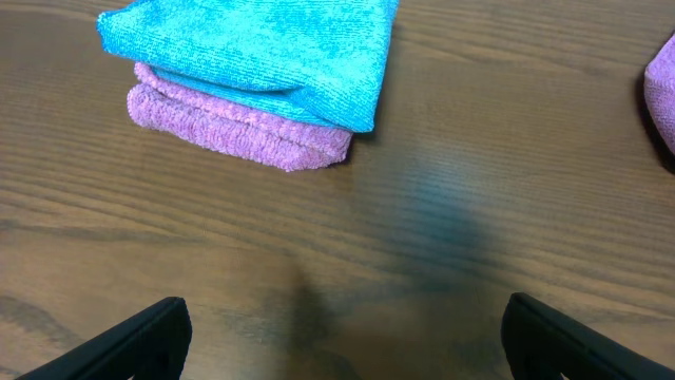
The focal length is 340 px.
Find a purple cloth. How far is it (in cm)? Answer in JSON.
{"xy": [230, 128], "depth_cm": 21.5}
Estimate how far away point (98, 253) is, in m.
0.197
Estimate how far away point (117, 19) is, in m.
0.183
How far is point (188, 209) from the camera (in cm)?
21.0
